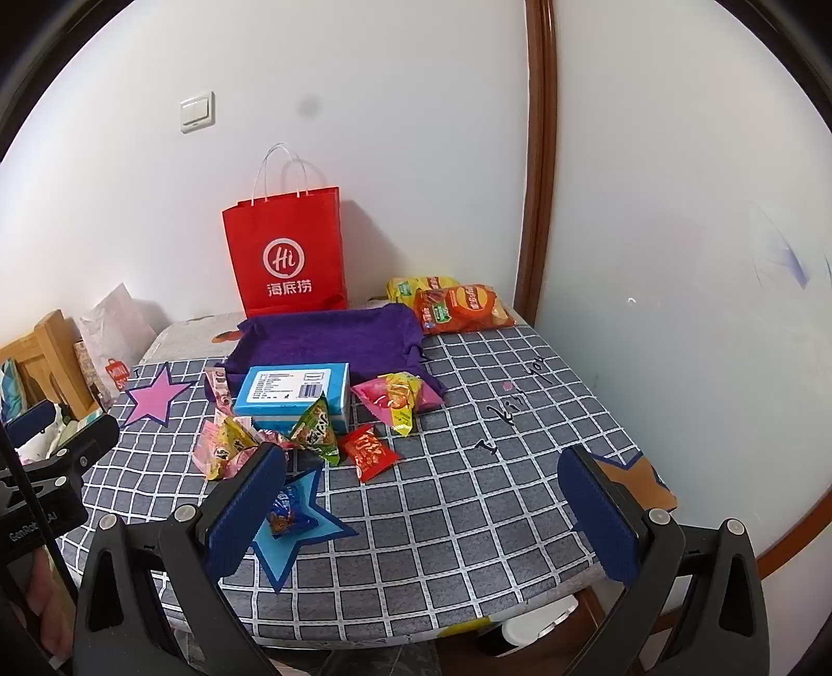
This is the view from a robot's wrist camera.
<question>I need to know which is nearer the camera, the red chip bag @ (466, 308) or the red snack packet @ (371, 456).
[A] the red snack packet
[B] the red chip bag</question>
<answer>[A]</answer>
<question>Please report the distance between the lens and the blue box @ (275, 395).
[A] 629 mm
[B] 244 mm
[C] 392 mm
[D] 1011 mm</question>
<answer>[C]</answer>
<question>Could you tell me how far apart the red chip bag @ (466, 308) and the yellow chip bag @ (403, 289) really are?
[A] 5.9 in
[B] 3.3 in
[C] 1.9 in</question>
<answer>[A]</answer>
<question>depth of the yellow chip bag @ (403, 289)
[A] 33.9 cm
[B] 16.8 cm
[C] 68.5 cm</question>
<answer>[C]</answer>
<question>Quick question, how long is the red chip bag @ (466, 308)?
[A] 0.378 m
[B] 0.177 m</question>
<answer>[B]</answer>
